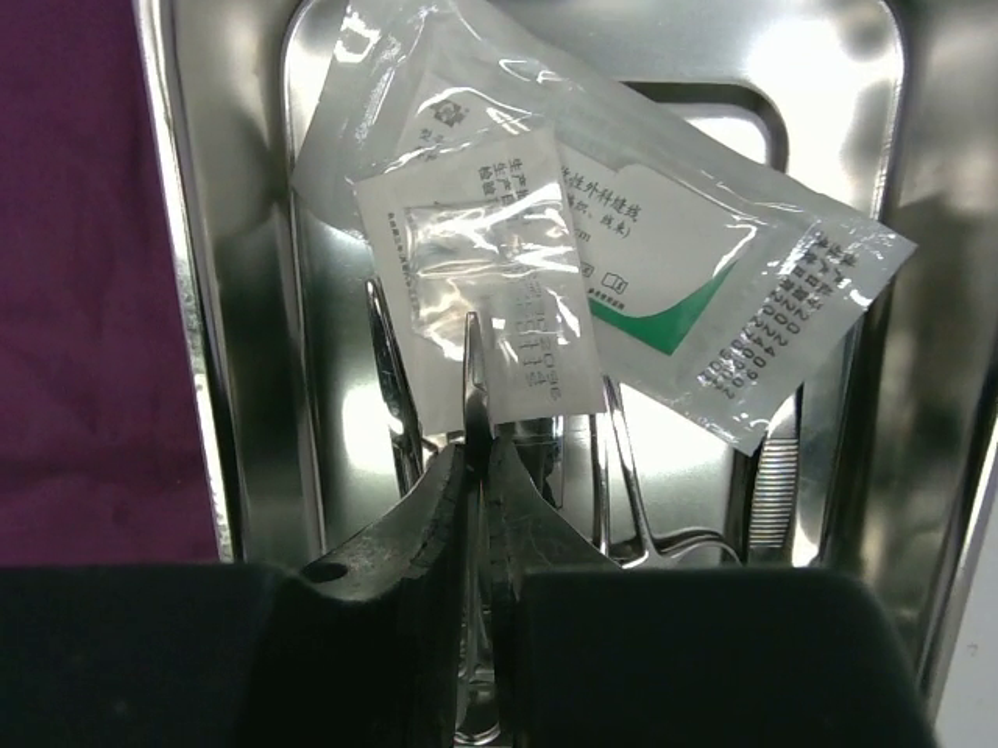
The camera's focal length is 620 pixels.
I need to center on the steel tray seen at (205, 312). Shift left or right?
Left
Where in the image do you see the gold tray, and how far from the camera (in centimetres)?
I can't find the gold tray in this picture.
